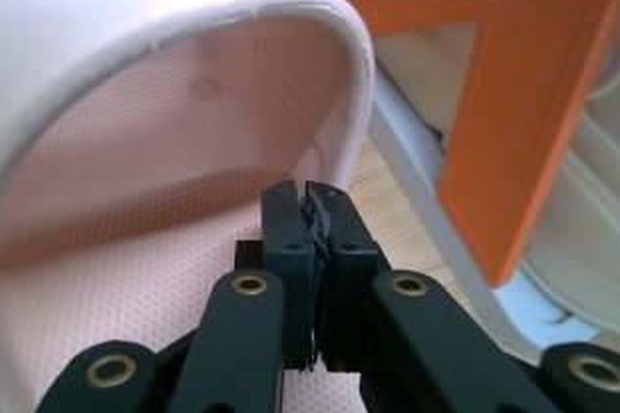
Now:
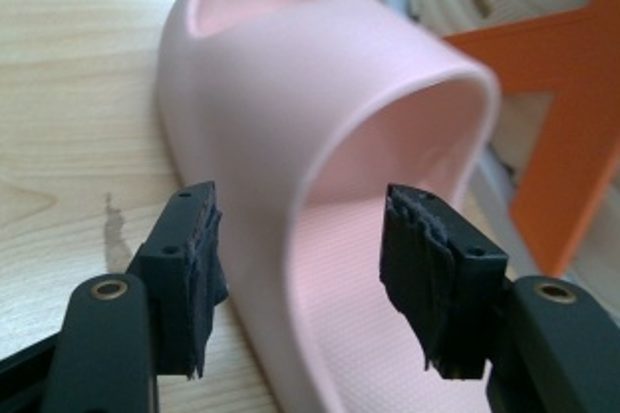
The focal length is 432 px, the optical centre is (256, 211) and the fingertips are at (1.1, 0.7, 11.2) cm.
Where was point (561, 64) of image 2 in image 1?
out of view
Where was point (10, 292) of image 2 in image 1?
out of view
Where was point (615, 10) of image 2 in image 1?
out of view
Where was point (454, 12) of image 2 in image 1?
out of view
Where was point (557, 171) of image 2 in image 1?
[493, 137]
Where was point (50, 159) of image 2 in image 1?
out of view
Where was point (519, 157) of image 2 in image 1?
[445, 117]
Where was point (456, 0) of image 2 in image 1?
out of view
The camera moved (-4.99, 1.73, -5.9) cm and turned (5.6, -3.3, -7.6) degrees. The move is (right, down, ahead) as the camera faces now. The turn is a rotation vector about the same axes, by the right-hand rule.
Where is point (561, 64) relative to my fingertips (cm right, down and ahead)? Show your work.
In image 1: out of view, so can't triangulate
Depth ≈ 17.3 cm
Right of the camera ≈ 12.4 cm
Down from the camera ≈ -6.0 cm
Offset = (right, down, depth) − fingertips = (12.4, -6.0, 17.3) − (1.1, 0.7, 11.2) = (11.3, -6.7, 6.1) cm
Between the fingers? no
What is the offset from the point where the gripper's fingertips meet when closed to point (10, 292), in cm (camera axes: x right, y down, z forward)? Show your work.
In image 1: out of view, so can't triangulate
Depth ≈ 14.2 cm
Right of the camera = (x − centre x) × depth ÷ focal length = (10 − 256) × 14.2 ÷ 432 = -8.1 cm
Down from the camera = (y − centre y) × depth ÷ focal length = (292 − 211) × 14.2 ÷ 432 = 2.7 cm
Offset = (right, down, depth) − fingertips = (-8.1, 2.7, 14.2) − (1.1, 0.7, 11.2) = (-9.2, 2.0, 3.0) cm
Between the fingers? no
